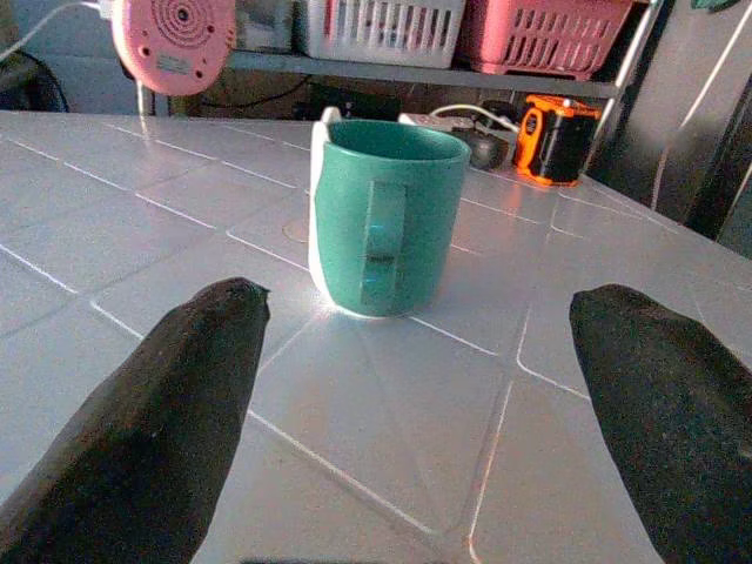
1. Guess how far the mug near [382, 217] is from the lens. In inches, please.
I'd say 8.8 inches.
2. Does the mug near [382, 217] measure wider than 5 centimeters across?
Yes.
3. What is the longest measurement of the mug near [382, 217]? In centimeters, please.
It comes to about 11.5 centimeters.
